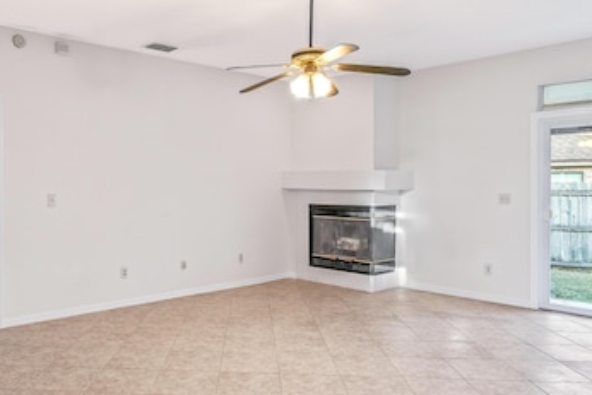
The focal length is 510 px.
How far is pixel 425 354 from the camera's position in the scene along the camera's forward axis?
404cm

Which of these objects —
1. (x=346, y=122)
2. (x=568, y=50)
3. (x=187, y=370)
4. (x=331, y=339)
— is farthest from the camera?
(x=346, y=122)

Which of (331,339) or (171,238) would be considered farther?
(171,238)

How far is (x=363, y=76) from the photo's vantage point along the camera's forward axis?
6.30 m

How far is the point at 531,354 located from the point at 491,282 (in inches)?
73.9

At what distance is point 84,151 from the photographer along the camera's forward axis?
475cm

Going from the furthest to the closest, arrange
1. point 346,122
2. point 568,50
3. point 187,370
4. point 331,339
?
point 346,122
point 568,50
point 331,339
point 187,370

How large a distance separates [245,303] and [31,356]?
2410 mm

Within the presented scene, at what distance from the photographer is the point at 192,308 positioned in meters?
5.16

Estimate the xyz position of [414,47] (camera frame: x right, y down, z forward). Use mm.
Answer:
(1152, -1519, 5391)

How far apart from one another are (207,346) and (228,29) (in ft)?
9.04

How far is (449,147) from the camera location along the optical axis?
20.6 feet

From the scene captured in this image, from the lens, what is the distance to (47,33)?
4.38 m

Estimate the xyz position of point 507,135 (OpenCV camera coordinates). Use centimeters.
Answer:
(219, -66, 586)

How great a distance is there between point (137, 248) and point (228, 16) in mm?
2559

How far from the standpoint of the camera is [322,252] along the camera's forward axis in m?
6.73

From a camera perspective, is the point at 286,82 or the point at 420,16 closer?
the point at 420,16

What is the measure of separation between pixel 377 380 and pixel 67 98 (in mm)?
3644

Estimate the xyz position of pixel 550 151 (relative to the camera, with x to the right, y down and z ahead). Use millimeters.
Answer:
(2542, -475, 5711)

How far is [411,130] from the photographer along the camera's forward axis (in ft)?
21.5

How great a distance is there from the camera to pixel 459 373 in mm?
3676

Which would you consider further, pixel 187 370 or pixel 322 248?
pixel 322 248

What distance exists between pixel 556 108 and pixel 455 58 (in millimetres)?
1130
